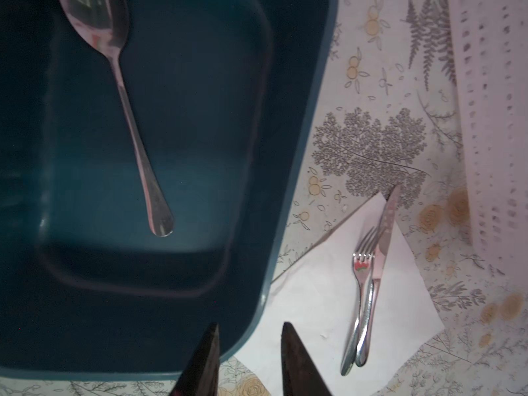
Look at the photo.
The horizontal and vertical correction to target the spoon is nine centimetres to the left and twelve centimetres up.
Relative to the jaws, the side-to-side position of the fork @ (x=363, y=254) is eleven centimetres to the right.
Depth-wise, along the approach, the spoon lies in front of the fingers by ten centimetres.
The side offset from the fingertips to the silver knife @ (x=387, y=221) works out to fourteen centimetres to the right.
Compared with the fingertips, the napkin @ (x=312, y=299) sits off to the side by six centimetres to the right.
